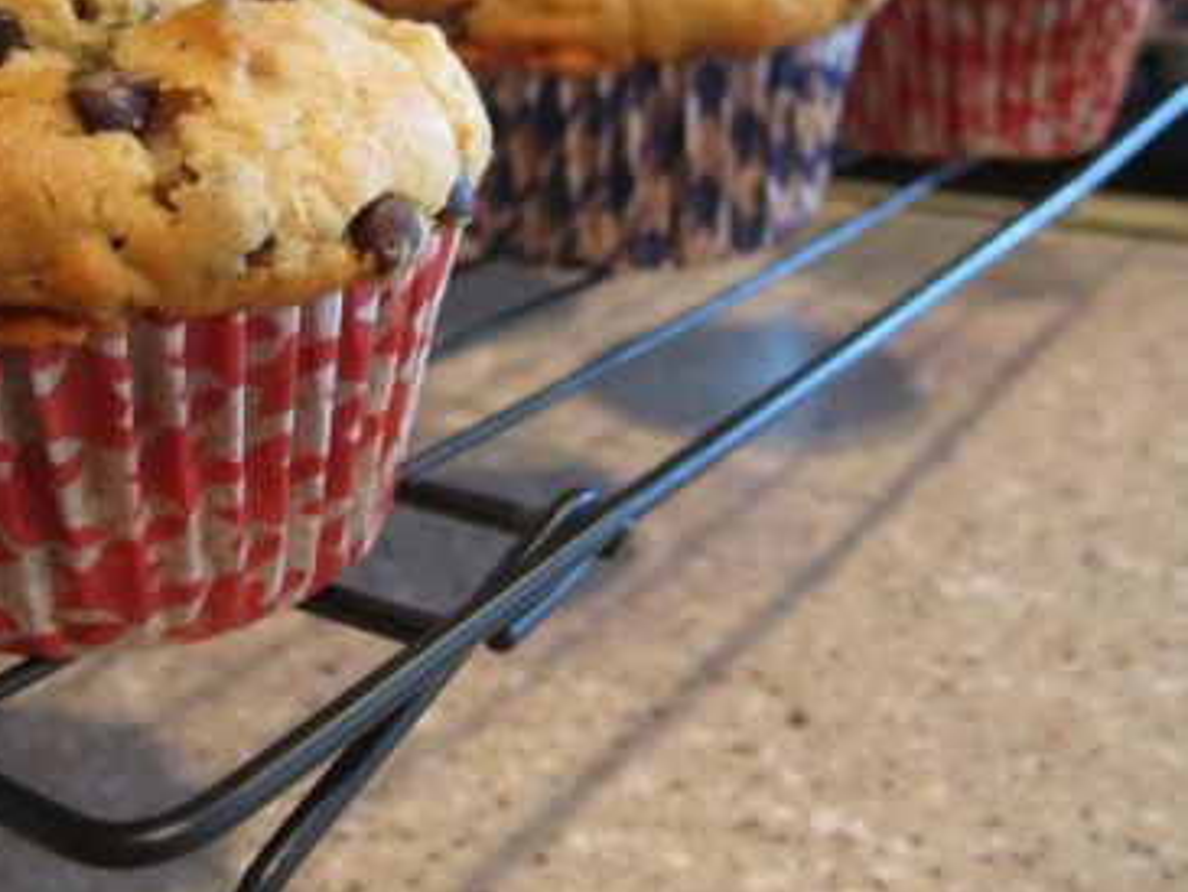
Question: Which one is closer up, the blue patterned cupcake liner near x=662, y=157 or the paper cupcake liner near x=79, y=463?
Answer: The paper cupcake liner.

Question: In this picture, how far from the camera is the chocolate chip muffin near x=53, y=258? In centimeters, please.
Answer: 22.9 centimeters.

